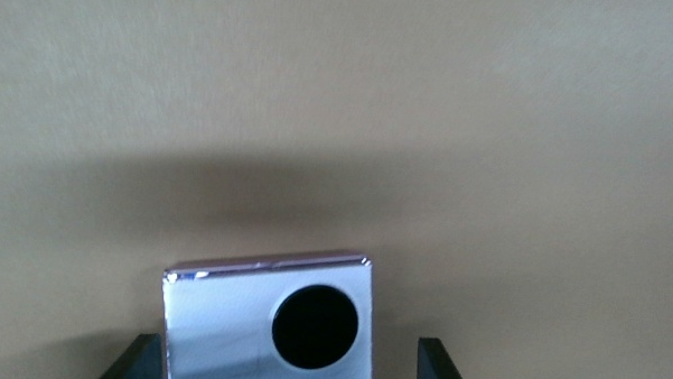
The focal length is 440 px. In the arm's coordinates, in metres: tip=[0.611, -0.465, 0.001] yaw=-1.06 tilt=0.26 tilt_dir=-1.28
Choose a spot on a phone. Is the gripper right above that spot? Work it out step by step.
Phone: at (268, 334)
Going straight down, the gripper lands at: (290, 346)
Error right in the image ≈ -0.009 m
Error up in the image ≈ 0.012 m
Image right, in the arm's axes = (cos(yaw), sin(yaw)) = (cos(-1.06), sin(-1.06)) = (0.489, -0.872)
Image up, in the arm's axes = (-sin(yaw), cos(yaw)) = (0.872, 0.489)
Move = error right * image right + error up * image up = -0.009 * (0.489, -0.872) + 0.012 * (0.872, 0.489) = (0.006, 0.014) m
Target = tip + move = (0.611, -0.465) + (0.006, 0.014) = (0.617, -0.451) m
Distance to move = sqrt(0.006^2 + 0.014^2) = 0.015 m
Lined up (within 0.02 m)? 0.015 < 0.02, so yes
